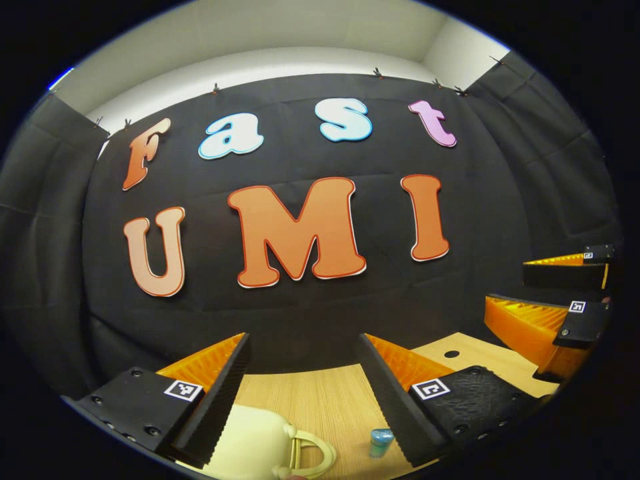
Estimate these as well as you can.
- What distance is the point at (464, 195) from the camera at? Use cm. Roughly is fine.
= 74
- In this picture, how far from the camera is the point at (123, 237)? Use cm. Roughly is fine.
= 57
- What distance is there between the point at (464, 195) and the point at (123, 237)? Use cm. Roughly is fine.
= 140
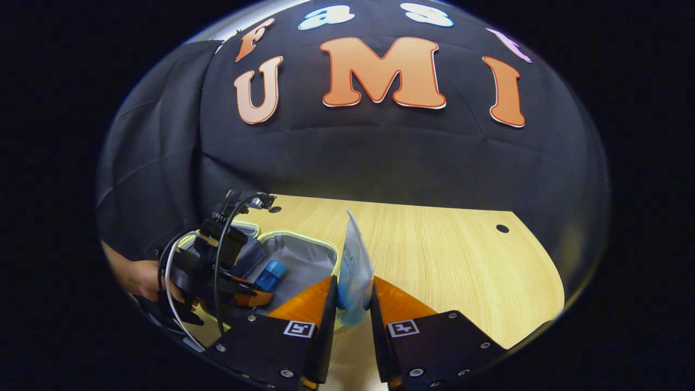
- What distance is the point at (442, 185) from the camera at? Use cm. Roughly is fine.
= 53
- In this picture, how far from the camera is the point at (444, 298)? Use cm. Roughly is fine.
= 26
- What distance is there between the point at (224, 150) and the point at (438, 82)? Use cm. Roughly is fine.
= 90
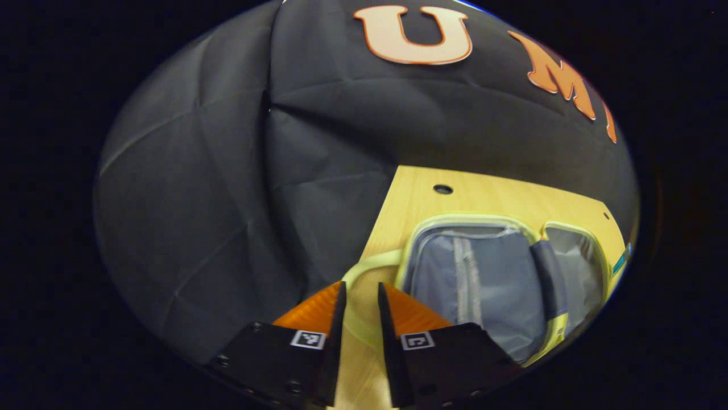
- What distance is the point at (508, 271) from the camera at? Use cm. Roughly is fine.
= 18
- In this picture, how far from the camera is the point at (442, 295)? Use cm. Roughly is fine.
= 18
- What distance is there between the point at (277, 221) and the point at (498, 280)? Use cm. Roughly is fine.
= 71
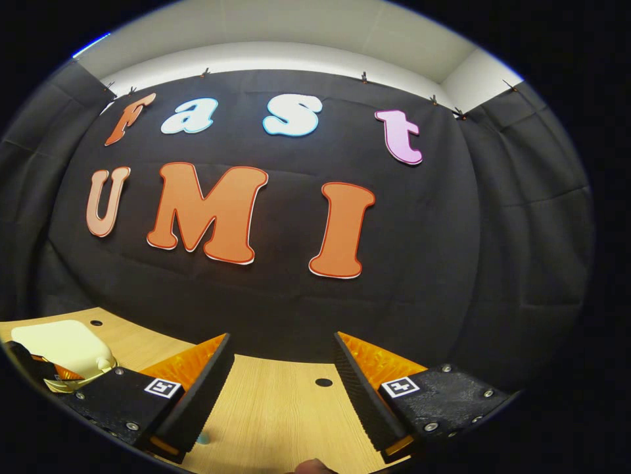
- What distance is the point at (458, 184) from the camera at? Use cm. Roughly is fine.
= 65
- In this picture, how far from the camera is the point at (141, 320)? Use cm. Roughly is fine.
= 52
- What distance is there between the point at (141, 320) and the point at (458, 184)? Use cm. Roughly is fine.
= 131
